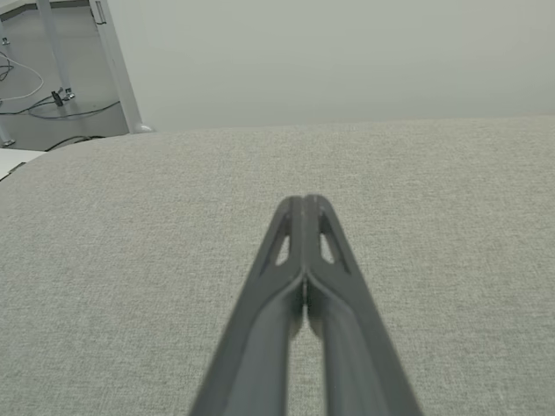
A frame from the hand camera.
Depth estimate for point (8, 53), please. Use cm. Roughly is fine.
219 centimetres.
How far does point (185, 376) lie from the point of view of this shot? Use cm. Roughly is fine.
24 centimetres.
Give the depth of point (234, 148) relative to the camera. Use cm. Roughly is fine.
44 centimetres.
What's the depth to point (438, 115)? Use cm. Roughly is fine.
69 centimetres.
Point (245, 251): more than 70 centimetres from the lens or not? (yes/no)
No.
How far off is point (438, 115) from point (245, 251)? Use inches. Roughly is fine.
20 inches.
